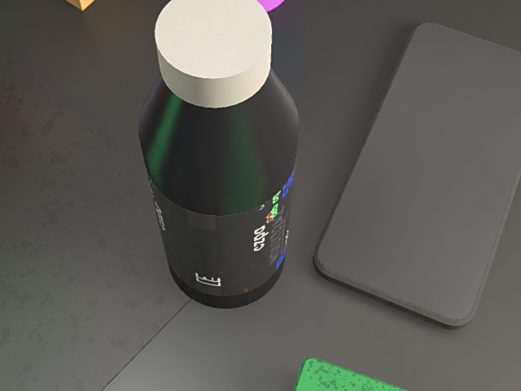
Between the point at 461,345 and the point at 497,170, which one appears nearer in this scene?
the point at 461,345

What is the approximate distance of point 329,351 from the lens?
1.029 ft

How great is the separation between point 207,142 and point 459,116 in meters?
0.173

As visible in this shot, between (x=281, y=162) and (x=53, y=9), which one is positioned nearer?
(x=281, y=162)

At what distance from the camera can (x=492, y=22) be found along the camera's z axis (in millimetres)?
391

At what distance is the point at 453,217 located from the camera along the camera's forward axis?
1.091 ft

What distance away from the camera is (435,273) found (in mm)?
321

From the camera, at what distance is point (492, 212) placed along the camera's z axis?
1.095ft

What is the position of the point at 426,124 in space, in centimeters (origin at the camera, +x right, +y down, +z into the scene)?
(7.4, -3.2, 35.4)

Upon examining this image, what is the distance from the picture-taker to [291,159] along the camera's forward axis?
0.794 ft

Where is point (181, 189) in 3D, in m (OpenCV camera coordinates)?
(-0.023, -0.002, 0.234)

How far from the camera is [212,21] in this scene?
8.07 inches

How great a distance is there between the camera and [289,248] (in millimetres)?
334

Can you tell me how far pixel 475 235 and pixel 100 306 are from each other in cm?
15.6

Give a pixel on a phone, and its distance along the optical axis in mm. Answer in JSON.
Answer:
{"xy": [431, 180], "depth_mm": 340}

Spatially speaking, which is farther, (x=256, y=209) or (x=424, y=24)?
(x=424, y=24)

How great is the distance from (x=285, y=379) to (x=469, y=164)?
0.402 ft

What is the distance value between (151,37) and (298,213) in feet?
0.382
